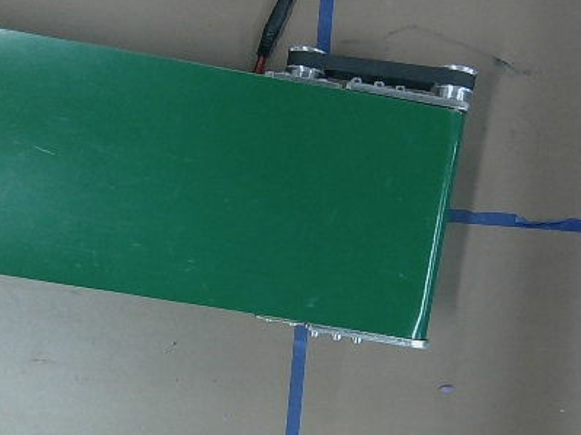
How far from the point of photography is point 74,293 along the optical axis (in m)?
0.492

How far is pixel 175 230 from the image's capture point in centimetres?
42.4

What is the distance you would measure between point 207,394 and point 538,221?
11.04 inches

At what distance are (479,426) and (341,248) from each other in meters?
0.198

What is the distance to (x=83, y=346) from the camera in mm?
493

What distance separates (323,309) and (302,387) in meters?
0.102

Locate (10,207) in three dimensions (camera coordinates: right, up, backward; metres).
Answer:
(-0.173, 0.006, -0.421)

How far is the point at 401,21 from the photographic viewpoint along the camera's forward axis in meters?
0.498

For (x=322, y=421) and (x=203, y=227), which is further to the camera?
(x=322, y=421)

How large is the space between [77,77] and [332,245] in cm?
18.8

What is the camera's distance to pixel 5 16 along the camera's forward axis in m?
0.485

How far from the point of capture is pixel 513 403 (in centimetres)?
50.7

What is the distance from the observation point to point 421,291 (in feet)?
1.409

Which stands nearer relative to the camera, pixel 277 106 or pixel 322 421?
pixel 277 106

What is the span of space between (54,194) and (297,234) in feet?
0.502

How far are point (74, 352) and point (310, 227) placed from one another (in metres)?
0.206

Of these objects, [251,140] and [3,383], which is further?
[3,383]

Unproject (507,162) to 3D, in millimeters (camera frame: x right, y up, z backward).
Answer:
(162, 41, -503)

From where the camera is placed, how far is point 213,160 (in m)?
0.424

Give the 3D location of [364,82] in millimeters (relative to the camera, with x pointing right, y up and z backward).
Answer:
(49, 89, -447)

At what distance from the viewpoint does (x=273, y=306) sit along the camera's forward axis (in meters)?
0.426
